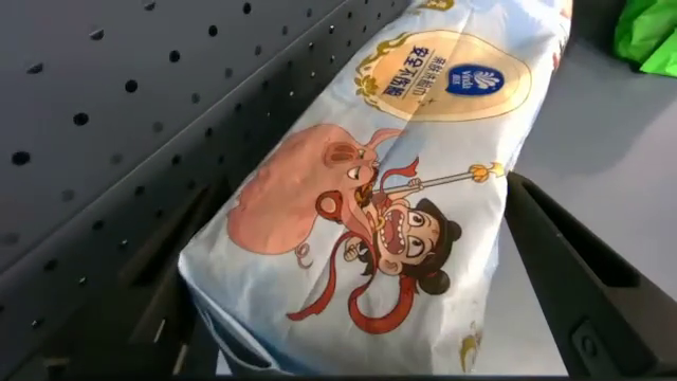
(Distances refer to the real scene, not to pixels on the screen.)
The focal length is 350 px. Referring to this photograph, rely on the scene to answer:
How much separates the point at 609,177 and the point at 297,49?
0.705 feet

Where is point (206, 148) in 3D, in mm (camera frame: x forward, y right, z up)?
(203, -74, 28)

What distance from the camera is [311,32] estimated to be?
0.238 metres

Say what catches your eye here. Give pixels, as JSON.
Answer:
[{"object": "pack", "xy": [390, 201]}]

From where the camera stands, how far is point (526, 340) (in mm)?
167

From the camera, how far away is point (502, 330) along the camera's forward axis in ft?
0.560

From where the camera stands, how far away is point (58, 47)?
0.126 m

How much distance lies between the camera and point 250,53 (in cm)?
19.9

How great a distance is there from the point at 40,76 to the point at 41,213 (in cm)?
5.6

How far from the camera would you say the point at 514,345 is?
0.166 meters

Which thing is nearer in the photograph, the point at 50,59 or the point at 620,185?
the point at 50,59

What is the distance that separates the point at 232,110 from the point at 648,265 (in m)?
0.243

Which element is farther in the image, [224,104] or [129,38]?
[224,104]

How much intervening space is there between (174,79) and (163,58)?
0.011 m

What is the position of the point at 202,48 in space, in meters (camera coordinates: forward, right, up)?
(0.173, -0.065, 0.074)

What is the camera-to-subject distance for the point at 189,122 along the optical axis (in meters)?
0.186

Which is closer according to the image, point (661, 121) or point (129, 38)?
point (129, 38)

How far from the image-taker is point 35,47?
0.397 ft
